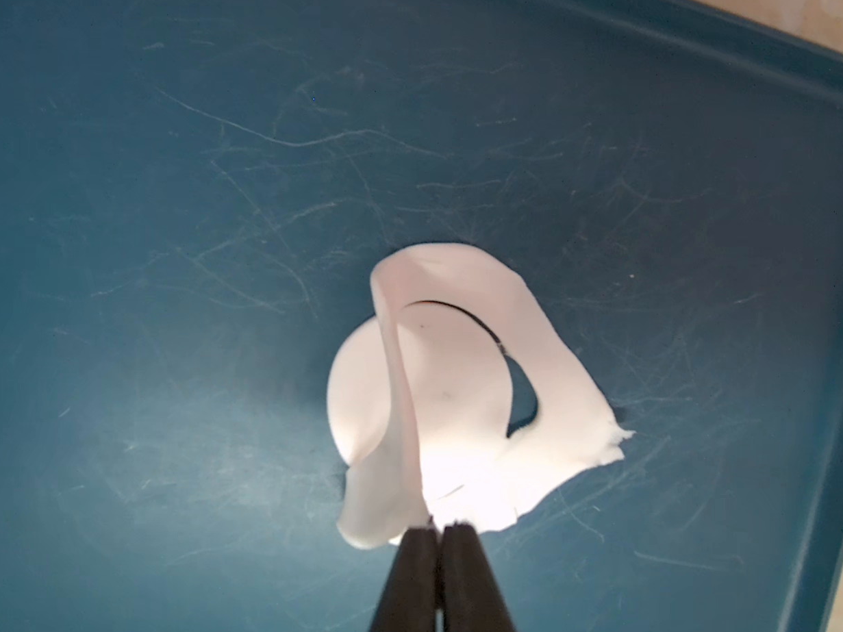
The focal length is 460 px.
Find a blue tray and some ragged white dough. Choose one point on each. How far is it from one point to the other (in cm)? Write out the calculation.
Blue tray: pixel (122, 123), depth ≈ 14.3 cm
Ragged white dough: pixel (418, 400), depth ≈ 15.6 cm
Gap in the image plane ≈ 12.4 cm
Depth gap = 15.6 - 14.3 = 1.3 cm
Distance = √(gap in the image plane² + depth gap²) = √(12.4² + 1.3²) = 12.5 cm
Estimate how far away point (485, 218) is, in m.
0.160
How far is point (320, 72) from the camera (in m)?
0.150
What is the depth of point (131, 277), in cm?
14.5
